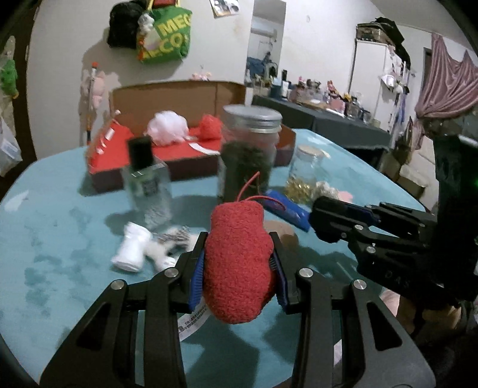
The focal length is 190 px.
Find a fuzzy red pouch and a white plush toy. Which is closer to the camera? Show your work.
Fuzzy red pouch: pixel (237, 263), depth: about 8.3 cm
White plush toy: pixel (140, 251), depth: about 14.5 cm
Depths: 8.3 < 14.5
Closer to the camera: fuzzy red pouch
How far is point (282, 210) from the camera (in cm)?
23.2
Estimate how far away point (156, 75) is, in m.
0.956
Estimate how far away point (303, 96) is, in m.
1.200
